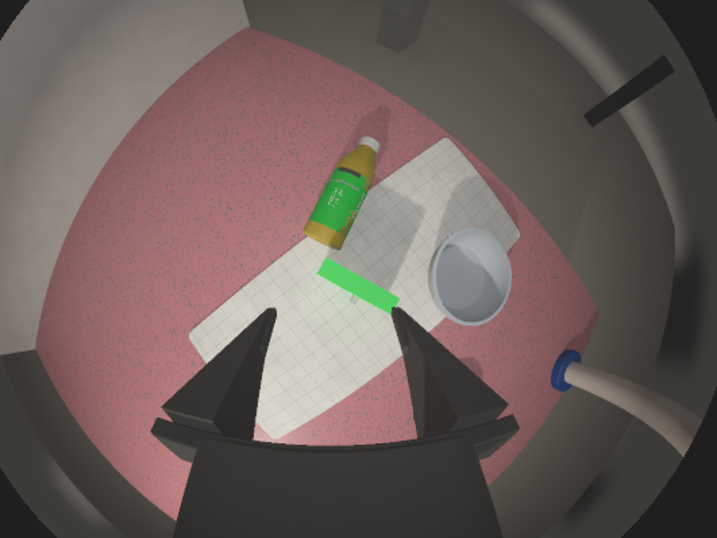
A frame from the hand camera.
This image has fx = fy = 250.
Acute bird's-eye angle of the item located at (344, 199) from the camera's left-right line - 65 deg
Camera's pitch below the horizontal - 83 deg
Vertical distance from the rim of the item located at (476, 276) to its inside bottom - 0.045 m
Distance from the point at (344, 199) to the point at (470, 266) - 0.214 m
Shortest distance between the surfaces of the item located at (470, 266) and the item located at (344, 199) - 0.112 m
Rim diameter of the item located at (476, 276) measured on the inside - 0.121 m
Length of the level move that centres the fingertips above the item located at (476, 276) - 0.188 m
